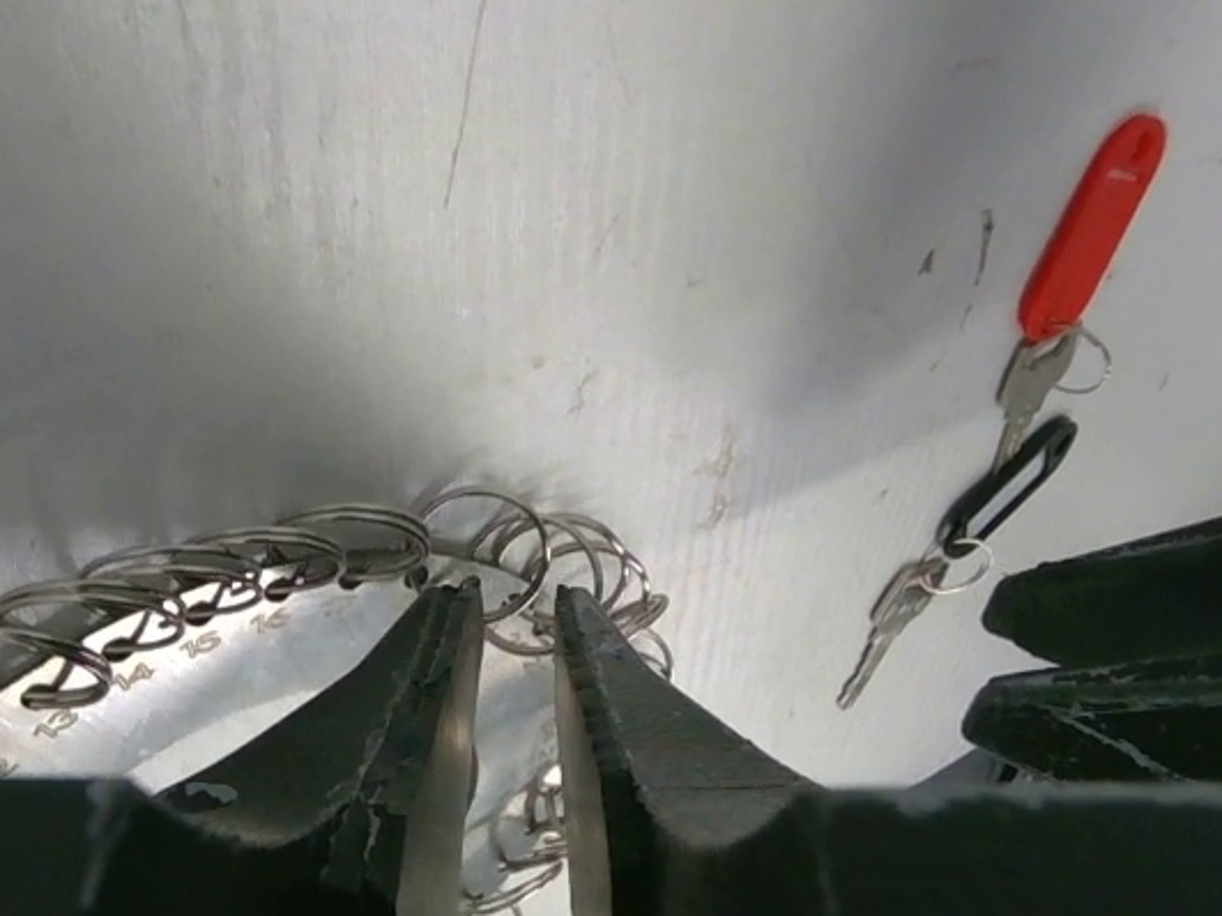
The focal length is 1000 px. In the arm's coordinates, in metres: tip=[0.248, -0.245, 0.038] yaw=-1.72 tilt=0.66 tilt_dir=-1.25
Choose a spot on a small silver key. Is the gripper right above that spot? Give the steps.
Small silver key: at (905, 599)
Where the gripper would land: (475, 576)
Error right in the image ≈ 0.118 m
Error up in the image ≈ -0.060 m
Image right, in the arm's axes = (cos(yaw), sin(yaw)) = (cos(-1.72), sin(-1.72)) = (-0.149, -0.989)
Image up, in the arm's axes = (-sin(yaw), cos(yaw)) = (0.989, -0.149)
Move = error right · image right + error up · image up = 0.118 · (-0.149, -0.989) + (-0.060) · (0.989, -0.149) = (-0.077, -0.108) m
New position = tip + move = (0.248, -0.245) + (-0.077, -0.108) = (0.171, -0.353) m
Length of the move = √((-0.077)² + (-0.108)²) = 0.133 m
Lined up (within 0.02 m)? 0.133 ≥ 0.02, so no
